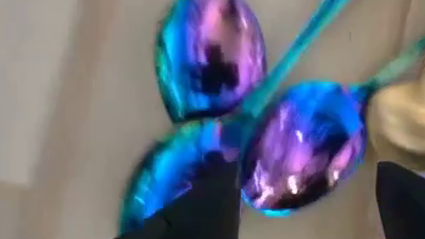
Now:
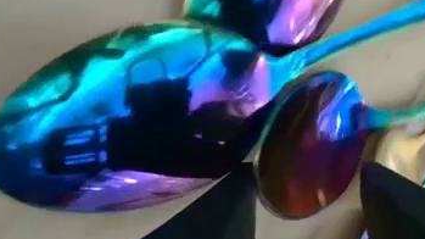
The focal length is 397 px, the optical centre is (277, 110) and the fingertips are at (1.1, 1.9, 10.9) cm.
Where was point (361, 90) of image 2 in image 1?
[334, 80]
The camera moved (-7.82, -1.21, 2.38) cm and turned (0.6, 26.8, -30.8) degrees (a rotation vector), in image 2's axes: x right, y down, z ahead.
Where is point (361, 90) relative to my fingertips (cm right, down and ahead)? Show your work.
Match in image 1: (334, 80)
Lens distortion: small
With the camera's turn undone = (334, 80) rotated by (-0.6, -26.8, 30.8) degrees = (159, 67)
Parallax in x = 159 − 361 = -202 px
Pixels from centre = 159 − 277 = -118 px
Depth = (focal length × move right − pixels from centre × move ahead) ÷ parallax = (397 × (-7.82) − (-118) × 2.38) ÷ (-202) = (-3104.54 − (-280.84)) ÷ (-202) = -2823.7 ÷ (-202) = 14.0 cm
Right of the camera = (x − centre x) × depth ÷ focal length = (361 − 277) × 14.0 ÷ 397 = 3.0 cm
Down from the camera = (y − centre y) × depth ÷ focal length = (90 − 110) × 14.0 ÷ 397 = -0.7 cm
Offset = (right, down, depth) − fingertips = (3.0, -0.7, 14.0) − (1.1, 1.9, 10.9) = (1.9, -2.6, 3.1) cm
Would the fingertips close on that exact spot? no
